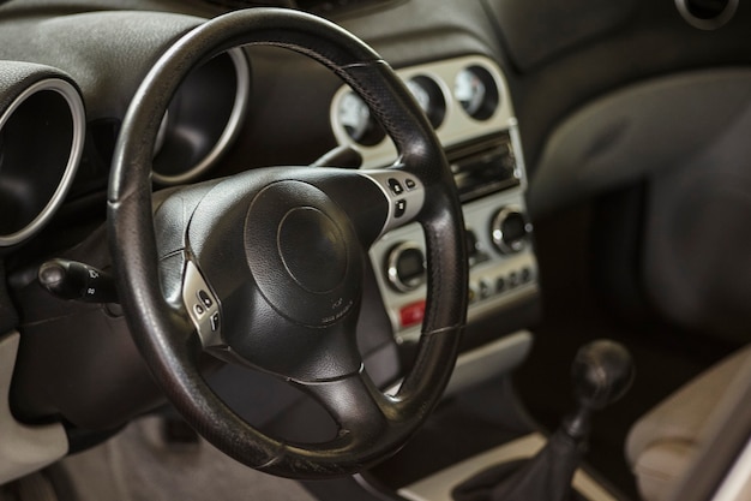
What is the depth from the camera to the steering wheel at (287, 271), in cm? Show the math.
Edge pixels: (287, 8), (287, 478)
Physical size across the line of sight ≈ 37.4 cm
Apparent size = 478 - 8 = 470 px
Focal length ≈ 1580 px
Distance = focal length × physical size / apparent size = 1580 × 37.4 / 470 = 125.7 cm
